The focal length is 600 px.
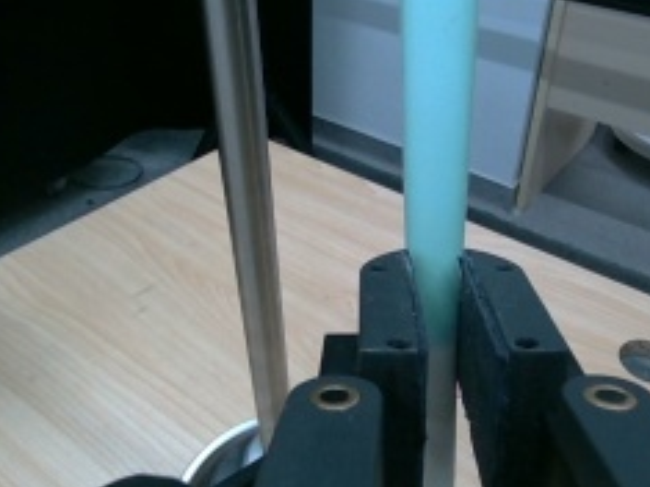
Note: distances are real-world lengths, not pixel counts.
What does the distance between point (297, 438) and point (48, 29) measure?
178.4 centimetres

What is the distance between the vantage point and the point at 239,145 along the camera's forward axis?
225 millimetres

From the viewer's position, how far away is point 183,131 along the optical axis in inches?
84.35

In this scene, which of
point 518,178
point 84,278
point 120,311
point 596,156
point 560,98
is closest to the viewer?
point 120,311

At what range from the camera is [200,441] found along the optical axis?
435mm

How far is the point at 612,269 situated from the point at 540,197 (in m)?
0.366

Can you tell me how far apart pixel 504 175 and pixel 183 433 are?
4.799 feet

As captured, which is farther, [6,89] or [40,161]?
[40,161]

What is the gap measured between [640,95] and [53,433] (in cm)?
143.3

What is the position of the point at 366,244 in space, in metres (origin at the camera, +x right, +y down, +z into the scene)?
(0.044, 0.002, 0.615)

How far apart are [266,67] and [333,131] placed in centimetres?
42.8

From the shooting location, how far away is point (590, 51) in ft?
4.666

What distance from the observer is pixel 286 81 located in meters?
1.710

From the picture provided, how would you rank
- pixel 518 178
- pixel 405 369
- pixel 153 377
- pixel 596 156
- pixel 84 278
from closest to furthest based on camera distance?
pixel 405 369 → pixel 153 377 → pixel 84 278 → pixel 518 178 → pixel 596 156

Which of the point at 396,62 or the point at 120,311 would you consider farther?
the point at 396,62

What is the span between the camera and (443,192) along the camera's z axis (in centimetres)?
9.3

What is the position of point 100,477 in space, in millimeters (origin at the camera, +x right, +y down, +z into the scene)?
(-150, 158, 416)

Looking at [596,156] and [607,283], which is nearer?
[607,283]

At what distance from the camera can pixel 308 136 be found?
1.786 metres

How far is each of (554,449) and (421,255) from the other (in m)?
0.039

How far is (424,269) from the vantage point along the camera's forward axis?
0.332 feet

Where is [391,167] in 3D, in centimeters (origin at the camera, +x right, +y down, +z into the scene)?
(21.8, -24.5, 194.0)

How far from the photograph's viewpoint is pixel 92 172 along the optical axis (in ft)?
6.440
